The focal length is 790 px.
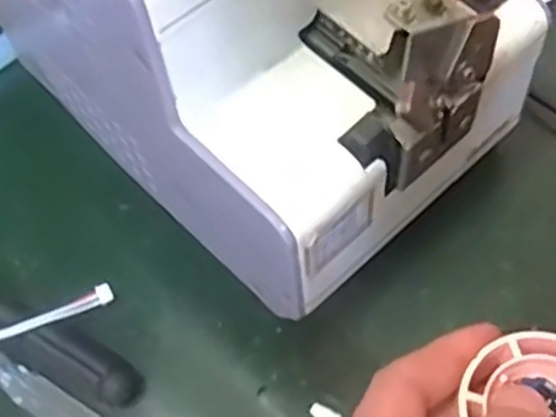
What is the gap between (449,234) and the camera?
0.958 ft

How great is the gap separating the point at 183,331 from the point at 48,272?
0.059 m

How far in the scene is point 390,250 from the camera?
0.961ft

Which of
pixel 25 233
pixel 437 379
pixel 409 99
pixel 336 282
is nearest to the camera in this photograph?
pixel 409 99

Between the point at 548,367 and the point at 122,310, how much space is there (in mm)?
154

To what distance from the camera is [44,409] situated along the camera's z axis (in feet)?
0.922

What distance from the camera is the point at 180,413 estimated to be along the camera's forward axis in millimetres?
281

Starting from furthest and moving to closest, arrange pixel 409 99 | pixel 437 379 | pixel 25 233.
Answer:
pixel 25 233 > pixel 437 379 > pixel 409 99

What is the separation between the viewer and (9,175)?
0.338 metres

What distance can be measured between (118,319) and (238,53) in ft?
0.371

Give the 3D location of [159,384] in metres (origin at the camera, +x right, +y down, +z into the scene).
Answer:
(-0.041, 0.062, 0.287)

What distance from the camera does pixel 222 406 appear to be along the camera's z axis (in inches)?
10.93

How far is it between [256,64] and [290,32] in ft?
0.050

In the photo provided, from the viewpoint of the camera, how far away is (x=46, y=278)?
0.310m

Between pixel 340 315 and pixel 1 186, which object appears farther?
pixel 1 186

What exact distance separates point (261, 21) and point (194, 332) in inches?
4.55

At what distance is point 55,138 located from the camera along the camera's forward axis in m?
0.340

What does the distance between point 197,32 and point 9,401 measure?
145 millimetres

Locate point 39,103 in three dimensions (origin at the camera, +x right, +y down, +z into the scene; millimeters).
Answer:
(-101, -45, 348)

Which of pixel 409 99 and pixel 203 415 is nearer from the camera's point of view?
pixel 409 99

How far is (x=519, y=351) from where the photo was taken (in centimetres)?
24.4

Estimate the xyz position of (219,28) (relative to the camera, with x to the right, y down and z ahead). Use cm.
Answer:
(-1.8, -5.5, 24.4)

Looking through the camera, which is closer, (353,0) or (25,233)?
(353,0)
